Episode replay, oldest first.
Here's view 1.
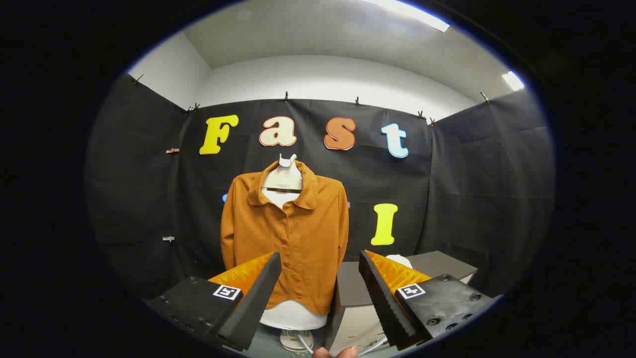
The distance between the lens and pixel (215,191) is 81.1cm.
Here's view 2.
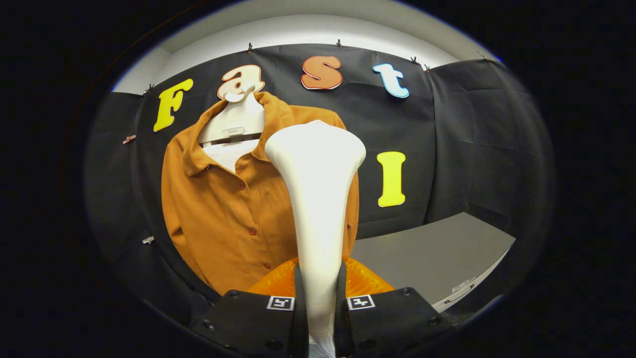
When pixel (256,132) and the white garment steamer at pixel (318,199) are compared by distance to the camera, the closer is the white garment steamer at pixel (318,199).
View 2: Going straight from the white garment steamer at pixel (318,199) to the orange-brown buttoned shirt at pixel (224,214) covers 23.1cm.
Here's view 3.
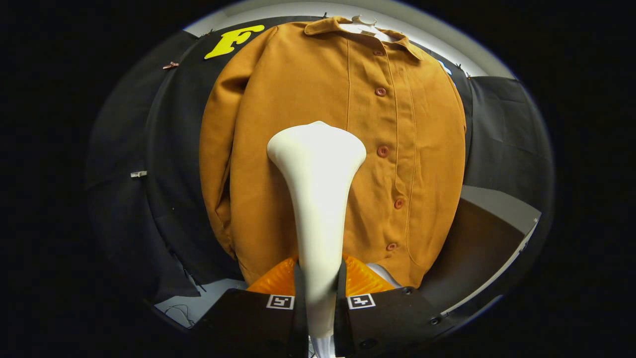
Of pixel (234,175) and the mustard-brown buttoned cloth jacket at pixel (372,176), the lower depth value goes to pixel (234,175).
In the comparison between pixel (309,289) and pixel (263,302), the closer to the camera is pixel (263,302).
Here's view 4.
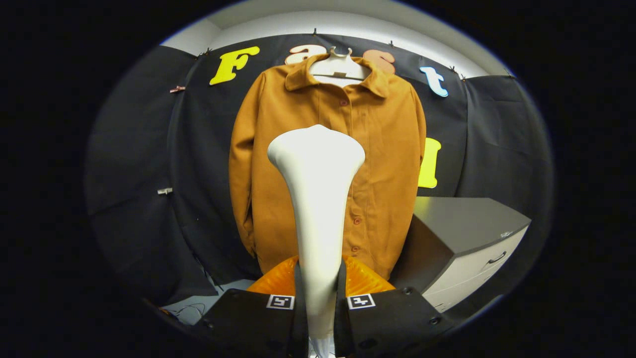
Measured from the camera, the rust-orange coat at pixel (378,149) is 30.1cm away.
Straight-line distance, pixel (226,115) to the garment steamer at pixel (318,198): 76.2cm.
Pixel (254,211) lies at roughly 30.8cm from the camera.
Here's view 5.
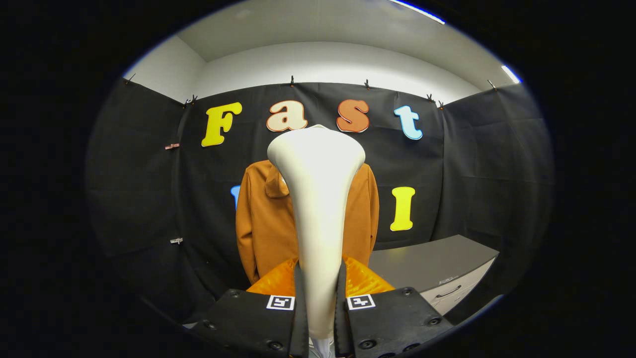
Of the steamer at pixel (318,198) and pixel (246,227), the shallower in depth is the steamer at pixel (318,198).
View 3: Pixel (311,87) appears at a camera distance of 15.5cm.
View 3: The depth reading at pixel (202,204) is 54.0cm.
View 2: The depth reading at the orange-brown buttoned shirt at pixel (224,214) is 25.3cm.
